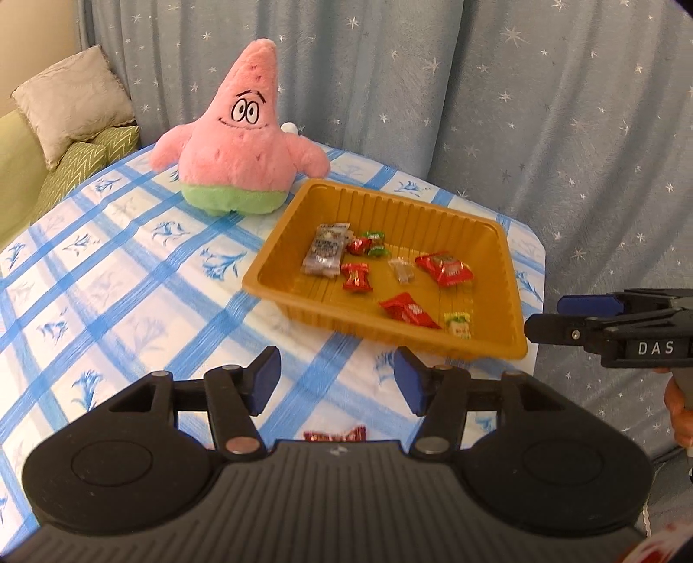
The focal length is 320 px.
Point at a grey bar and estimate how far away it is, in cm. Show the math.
Pixel: (327, 249)
Edges: (311, 243), (343, 253)
Apparent size = sqrt((343 - 311)**2 + (253 - 243)**2) = 34 px
True size ~ 4.1 cm
Depth = focal length * true size / apparent size = 320 * 4.1 / 34 = 38.6 cm
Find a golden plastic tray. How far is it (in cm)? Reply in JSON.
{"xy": [276, 276], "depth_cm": 33.0}
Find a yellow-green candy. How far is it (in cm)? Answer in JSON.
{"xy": [459, 324], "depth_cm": 34.1}
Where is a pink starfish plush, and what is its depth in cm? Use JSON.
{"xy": [243, 138], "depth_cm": 35.9}
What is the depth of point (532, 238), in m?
0.503
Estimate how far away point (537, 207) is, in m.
0.533
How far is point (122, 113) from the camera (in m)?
0.938
